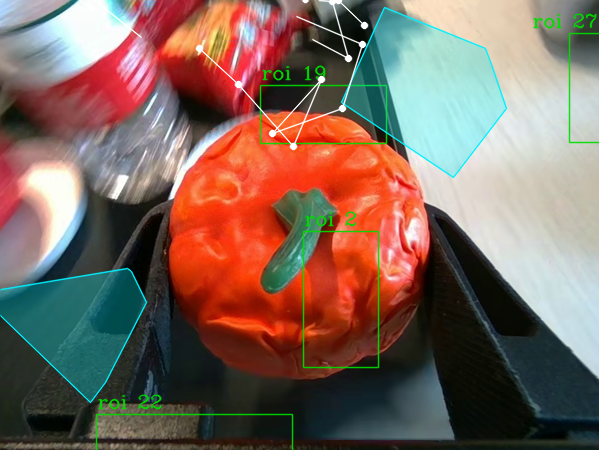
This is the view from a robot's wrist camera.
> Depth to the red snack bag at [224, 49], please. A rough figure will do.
Around 10 inches
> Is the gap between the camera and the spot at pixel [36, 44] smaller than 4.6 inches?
No
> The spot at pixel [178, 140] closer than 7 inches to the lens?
No
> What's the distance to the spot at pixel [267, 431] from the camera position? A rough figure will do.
Around 8 inches
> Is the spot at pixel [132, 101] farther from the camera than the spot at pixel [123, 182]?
No
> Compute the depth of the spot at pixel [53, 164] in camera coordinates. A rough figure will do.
Around 11 inches
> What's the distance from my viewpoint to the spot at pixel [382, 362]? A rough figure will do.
Around 8 inches
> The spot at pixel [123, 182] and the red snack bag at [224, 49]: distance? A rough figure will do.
Around 4 inches
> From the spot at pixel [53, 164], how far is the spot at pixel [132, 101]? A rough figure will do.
Around 4 inches
